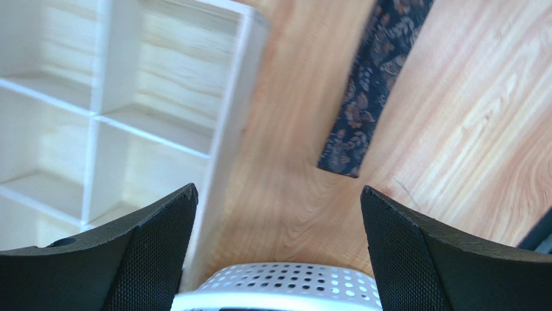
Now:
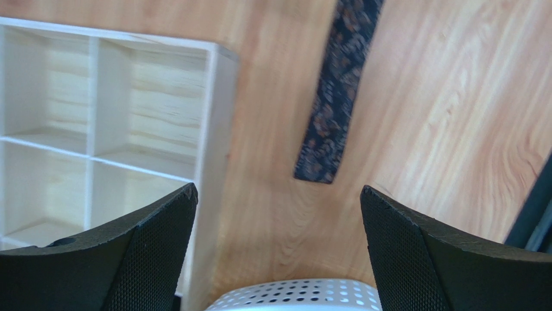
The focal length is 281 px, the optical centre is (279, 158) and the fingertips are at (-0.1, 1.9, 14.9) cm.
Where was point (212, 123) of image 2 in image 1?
[235, 97]
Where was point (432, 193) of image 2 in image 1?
[451, 197]
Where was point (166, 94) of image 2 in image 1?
[182, 54]
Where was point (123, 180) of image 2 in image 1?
[127, 141]
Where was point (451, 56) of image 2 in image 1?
[504, 57]
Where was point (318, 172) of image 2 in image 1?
[344, 165]
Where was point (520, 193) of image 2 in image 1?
[539, 209]
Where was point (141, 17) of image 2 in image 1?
out of view
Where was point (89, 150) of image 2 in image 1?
[94, 107]
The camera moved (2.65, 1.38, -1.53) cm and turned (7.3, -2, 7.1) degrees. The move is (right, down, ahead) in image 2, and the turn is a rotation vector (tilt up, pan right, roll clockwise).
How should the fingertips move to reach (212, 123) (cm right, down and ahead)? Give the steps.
Match in image 1: (235, 97)
Lens distortion: small
With the camera's turn undone = (235, 97) rotated by (-7.3, 2, -7.1) degrees = (241, 139)
Disparity in x = 241 − 212 = 29 px
Pixels from centre = 241 − 279 = -38 px
Depth = (focal length × move right − pixels from centre × move ahead) ÷ disparity = (281 × 2.65 − (-38) × (-1.53)) ÷ 29 = (744.65 − 58.14) ÷ 29 = 686.51 ÷ 29 = 23.7 cm
Right of the camera = (x − centre x) × depth ÷ focal length = (212 − 279) × 23.7 ÷ 281 = -5.7 cm
Down from the camera = (y − centre y) × depth ÷ focal length = (123 − 158) × 23.7 ÷ 281 = -3.0 cm
Offset = (right, down, depth) − fingertips = (-5.7, -3.0, 23.7) − (-0.1, 1.9, 14.9) = (-5.6, -4.9, 8.8) cm
Between the fingers? no
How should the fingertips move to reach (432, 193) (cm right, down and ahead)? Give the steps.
Match in image 1: (451, 197)
Lens distortion: small
With the camera's turn undone = (451, 197) rotated by (-7.3, 2, -7.1) degrees = (475, 212)
Disparity in x = 475 − 432 = 43 px
Pixels from centre = 475 − 279 = 196 px
Depth = (focal length × move right − pixels from centre × move ahead) ÷ disparity = (281 × 2.65 − 196 × (-1.53)) ÷ 43 = (744.65 − (-299.88)) ÷ 43 = 1044.53 ÷ 43 = 24.3 cm
Right of the camera = (x − centre x) × depth ÷ focal length = (432 − 279) × 24.3 ÷ 281 = 13.2 cm
Down from the camera = (y − centre y) × depth ÷ focal length = (193 − 158) × 24.3 ÷ 281 = 3.0 cm
Offset = (right, down, depth) − fingertips = (13.2, 3.0, 24.3) − (-0.1, 1.9, 14.9) = (13.3, 1.1, 9.4) cm
Between the fingers? no
